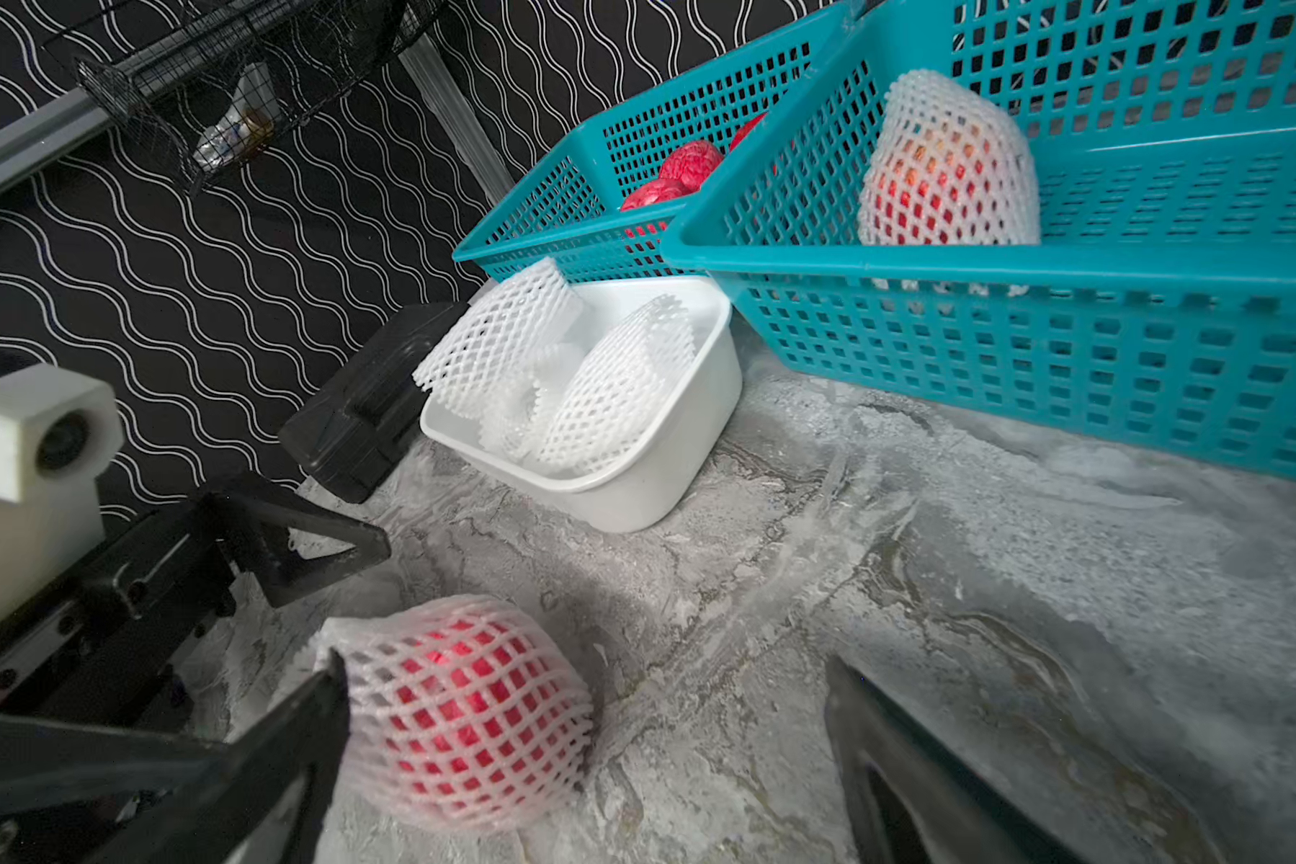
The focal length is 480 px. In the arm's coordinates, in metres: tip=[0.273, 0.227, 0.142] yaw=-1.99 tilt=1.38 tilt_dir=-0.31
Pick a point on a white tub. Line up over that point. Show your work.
White tub: at (623, 496)
Spot straight below the gripper: (774, 858)
Offset right in the image ~ -0.029 m
Offset up in the image ~ 0.134 m
Image right, in the arm's axes = (cos(yaw), sin(yaw)) = (cos(-1.99), sin(-1.99)) = (-0.407, -0.913)
Image up, in the arm's axes = (-sin(yaw), cos(yaw)) = (0.913, -0.407)
Move = offset right * image right + offset up * image up = -0.029 * (-0.407, -0.913) + 0.134 * (0.913, -0.407) = (0.134, -0.028) m
Goal = tip + move = (0.273, 0.227) + (0.134, -0.028) = (0.407, 0.199) m
Distance to move = sqrt(0.134**2 + (-0.028)**2) = 0.137 m
Lined up already (within 0.02 m)? 0.137 >= 0.02, so no
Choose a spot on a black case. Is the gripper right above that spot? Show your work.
Black case: at (345, 437)
Spot straight below the gripper: (774, 858)
Offset right in the image ~ -0.309 m
Offset up in the image ~ 0.312 m
Image right, in the arm's axes = (cos(yaw), sin(yaw)) = (cos(-1.99), sin(-1.99)) = (-0.407, -0.913)
Image up, in the arm's axes = (-sin(yaw), cos(yaw)) = (0.913, -0.407)
Move = offset right * image right + offset up * image up = -0.309 * (-0.407, -0.913) + 0.312 * (0.913, -0.407) = (0.411, 0.155) m
Goal = tip + move = (0.273, 0.227) + (0.411, 0.155) = (0.684, 0.382) m
Distance to move = sqrt(0.411**2 + 0.155**2) = 0.439 m
Lined up (within 0.02 m)? 0.439 >= 0.02, so no
